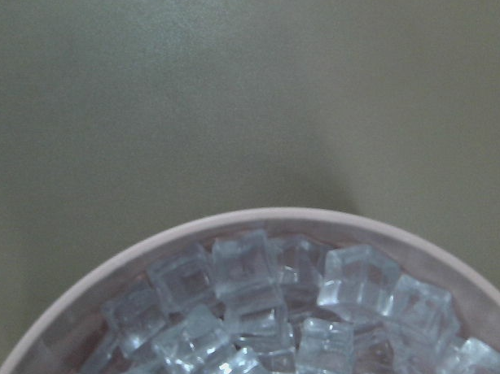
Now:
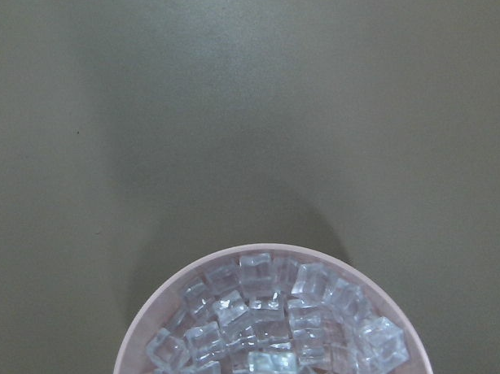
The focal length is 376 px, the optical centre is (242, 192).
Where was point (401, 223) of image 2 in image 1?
[442, 189]
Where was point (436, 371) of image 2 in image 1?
out of view
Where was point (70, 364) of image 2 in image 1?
out of view
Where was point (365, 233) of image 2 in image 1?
[393, 204]
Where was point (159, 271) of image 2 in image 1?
[78, 272]
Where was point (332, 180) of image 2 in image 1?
[344, 125]
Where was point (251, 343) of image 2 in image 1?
out of view
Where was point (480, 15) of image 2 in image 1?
out of view
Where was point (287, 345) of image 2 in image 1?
out of view
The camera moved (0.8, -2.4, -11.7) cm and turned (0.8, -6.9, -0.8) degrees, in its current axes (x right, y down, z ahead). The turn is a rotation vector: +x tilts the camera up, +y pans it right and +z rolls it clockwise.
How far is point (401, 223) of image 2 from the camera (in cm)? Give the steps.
In image 1: (442, 189)
Lens distortion: small
With the camera's turn undone = (442, 189) rotated by (-0.8, 6.9, 0.8) degrees = (504, 198)
Parallax in x = 504 - 401 = 103 px
Pixels from centre = 504 - 242 = 262 px
Depth = (focal length × move right - pixels from centre × move ahead) / parallax = (376 × 0.8 - 262 × (-11.7)) / 103 = (300.8 - (-3065.4)) / 103 = 3366.2 / 103 = 32.7 cm
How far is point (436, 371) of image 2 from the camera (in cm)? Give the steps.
In image 1: out of view, so can't triangulate
Depth ≈ 31.4 cm
